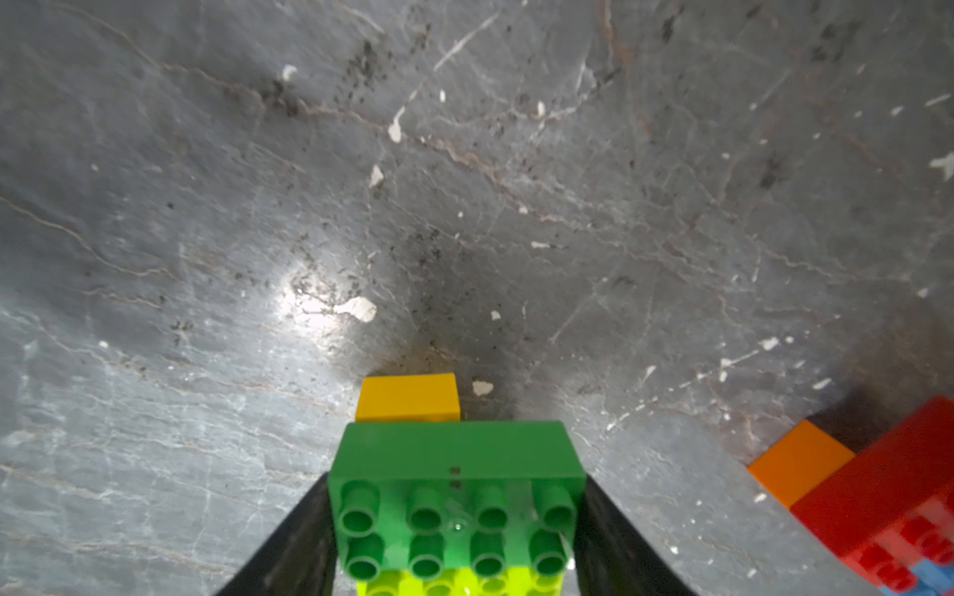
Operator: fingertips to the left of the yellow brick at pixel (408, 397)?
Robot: no
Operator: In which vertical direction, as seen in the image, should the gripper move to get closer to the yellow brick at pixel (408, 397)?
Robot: up
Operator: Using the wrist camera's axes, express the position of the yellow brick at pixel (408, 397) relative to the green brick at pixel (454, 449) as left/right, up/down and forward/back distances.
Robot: 0.6 inches left, 0.4 inches up, 0.5 inches forward
